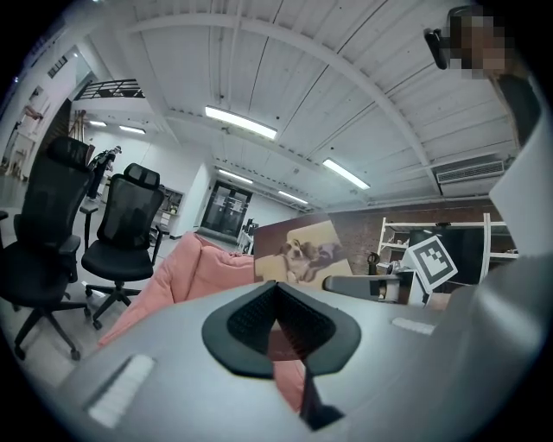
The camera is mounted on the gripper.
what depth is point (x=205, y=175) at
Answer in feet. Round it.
13 ft
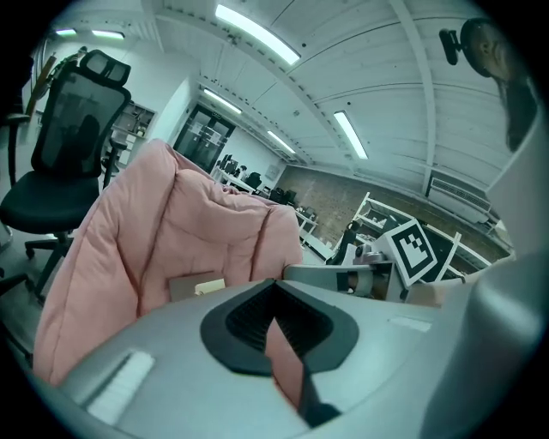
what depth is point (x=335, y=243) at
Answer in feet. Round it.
11 ft
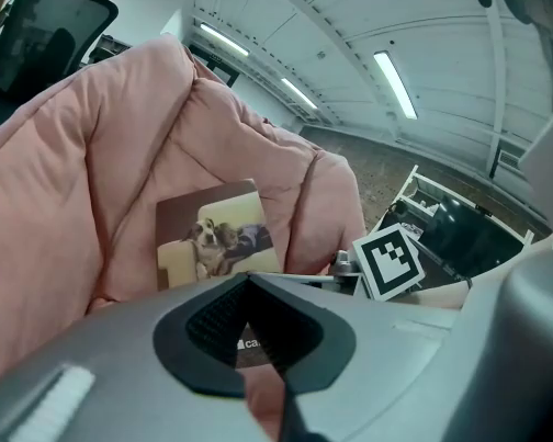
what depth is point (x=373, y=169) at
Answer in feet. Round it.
12 ft
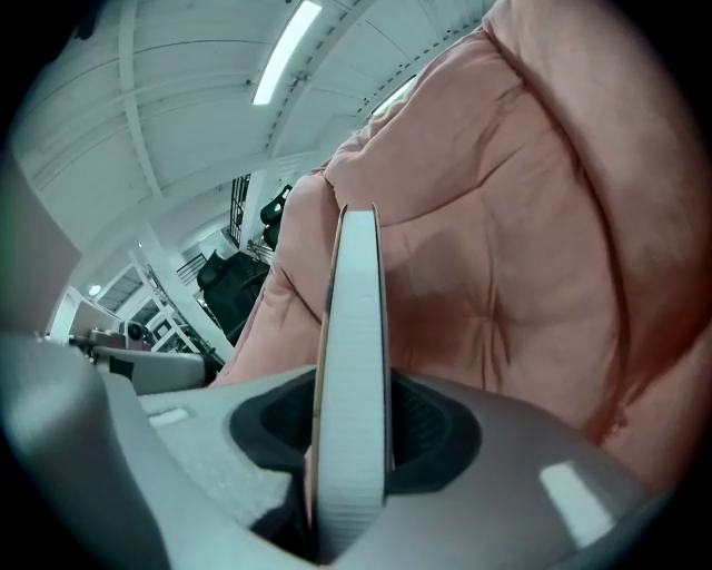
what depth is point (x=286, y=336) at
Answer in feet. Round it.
1 ft
